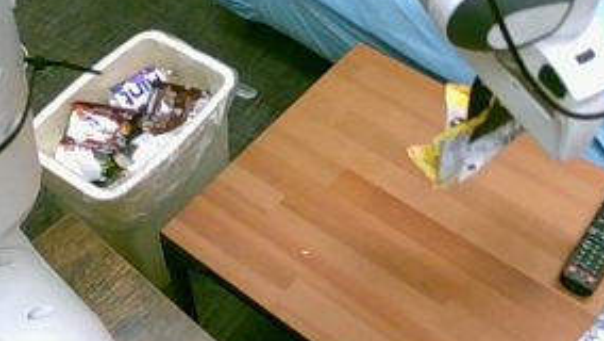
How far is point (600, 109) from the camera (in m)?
0.720
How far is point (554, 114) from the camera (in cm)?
74.0
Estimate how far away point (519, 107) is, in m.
0.775
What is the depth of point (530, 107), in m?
0.762
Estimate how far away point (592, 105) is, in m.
0.713
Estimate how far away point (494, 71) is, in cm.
79.0
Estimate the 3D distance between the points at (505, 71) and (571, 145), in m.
0.092
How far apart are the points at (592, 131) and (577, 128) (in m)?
0.027
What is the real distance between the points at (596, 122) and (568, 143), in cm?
3.0
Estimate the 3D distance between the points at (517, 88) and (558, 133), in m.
0.057
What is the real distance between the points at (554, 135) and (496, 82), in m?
0.078
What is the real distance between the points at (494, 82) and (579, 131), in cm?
10.3
